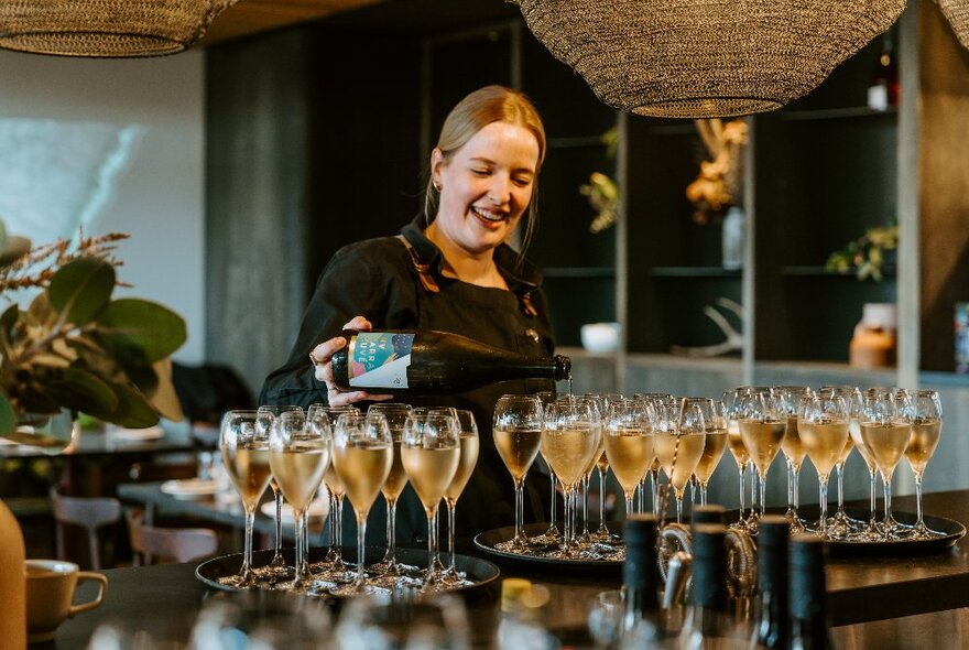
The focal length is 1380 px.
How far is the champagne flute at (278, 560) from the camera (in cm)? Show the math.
Opposite edges: (279, 406), (275, 581)
Physical size ≈ 21.7 cm
Size in the image = sqrt((279 - 275)^2 + (581 - 406)^2) = 175 px
Depth = focal length * physical size / size in the image = 1380 * 21.7 / 175 = 171.1 cm
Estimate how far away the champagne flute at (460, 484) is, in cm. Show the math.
Opposite edges: (467, 410), (453, 582)
Physical size ≈ 21.4 cm
Size in the image = sqrt((467 - 453)^2 + (582 - 410)^2) = 173 px
Depth = focal length * physical size / size in the image = 1380 * 21.4 / 173 = 170.7 cm
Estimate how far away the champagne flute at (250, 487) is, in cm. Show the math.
Opposite edges: (247, 410), (240, 586)
Physical size ≈ 21.2 cm
Size in the image = sqrt((247 - 240)^2 + (586 - 410)^2) = 176 px
Depth = focal length * physical size / size in the image = 1380 * 21.2 / 176 = 166.2 cm
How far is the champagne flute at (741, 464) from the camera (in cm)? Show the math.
Opposite edges: (735, 388), (737, 527)
Physical size ≈ 20.4 cm
Size in the image = sqrt((737 - 735)^2 + (527 - 388)^2) = 139 px
Depth = focal length * physical size / size in the image = 1380 * 20.4 / 139 = 202.5 cm
